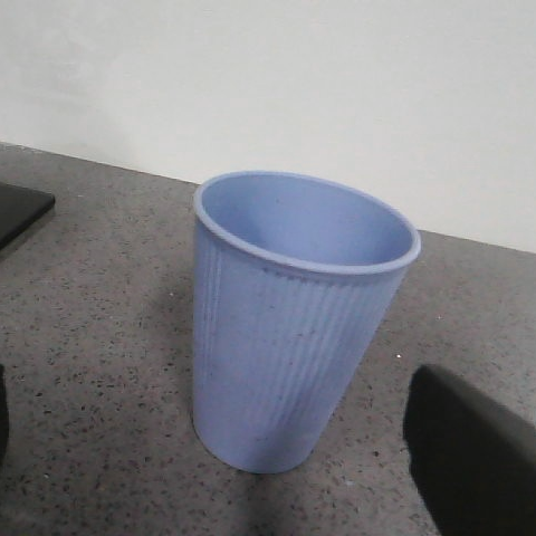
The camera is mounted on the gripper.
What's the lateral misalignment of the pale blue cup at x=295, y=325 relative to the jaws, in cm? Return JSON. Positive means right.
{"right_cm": 2.4}
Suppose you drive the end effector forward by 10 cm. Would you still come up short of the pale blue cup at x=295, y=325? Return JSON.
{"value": false}
